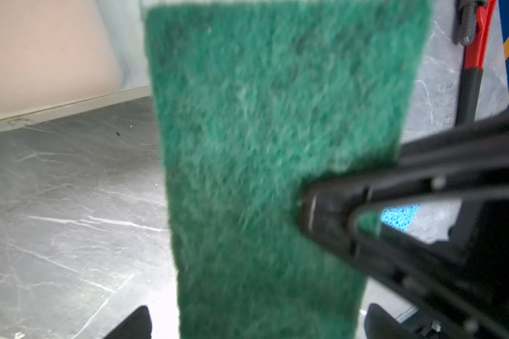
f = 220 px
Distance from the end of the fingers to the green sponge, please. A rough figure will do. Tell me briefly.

approx 86 mm

